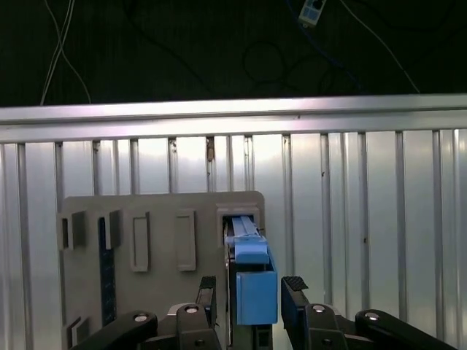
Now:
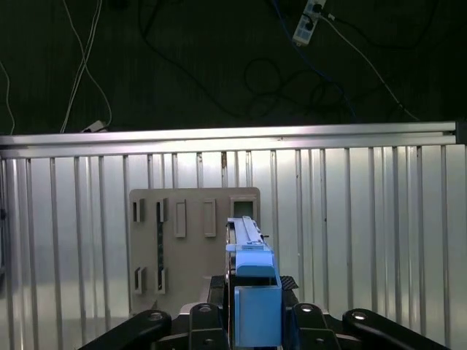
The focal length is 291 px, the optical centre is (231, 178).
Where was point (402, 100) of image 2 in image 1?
[423, 89]
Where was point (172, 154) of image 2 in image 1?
[130, 140]
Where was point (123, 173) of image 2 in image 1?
[56, 171]
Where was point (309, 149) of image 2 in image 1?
[342, 132]
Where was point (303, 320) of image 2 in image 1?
on the gripper
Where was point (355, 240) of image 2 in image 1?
[412, 273]
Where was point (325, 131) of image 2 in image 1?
[365, 105]
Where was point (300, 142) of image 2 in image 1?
[328, 122]
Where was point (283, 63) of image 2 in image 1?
[287, 46]
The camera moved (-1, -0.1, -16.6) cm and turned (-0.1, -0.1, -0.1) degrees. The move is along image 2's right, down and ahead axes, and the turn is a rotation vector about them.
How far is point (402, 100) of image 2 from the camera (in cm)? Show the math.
In image 1: (423, 89)
Lens distortion: small
With the camera's turn undone = (423, 89) rotated by (0.1, 0.1, 0.1) degrees = (424, 89)
Parallax in x = 424 - 402 = 22 px
Pixels from centre = 424 - 231 = 193 px
Depth = (focal length * move right - pixels from centre * move ahead) / parallax = (291 * (-1) - 193 * (-16.6)) / 22 = (-291 - (-3203.8)) / 22 = 2912.8 / 22 = 132.4 cm
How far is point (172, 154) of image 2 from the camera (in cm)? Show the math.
In image 1: (130, 140)
Lens distortion: small
With the camera's turn undone = (130, 140) rotated by (0.1, 0.1, 0.1) degrees = (131, 139)
Parallax in x = 131 - 172 = -41 px
Pixels from centre = 131 - 231 = -100 px
Depth = (focal length * move right - pixels from centre * move ahead) / parallax = (291 * (-1) - (-100) * (-16.6)) / (-41) = (-291 - 1660) / (-41) = -1951 / (-41) = 47.6 cm
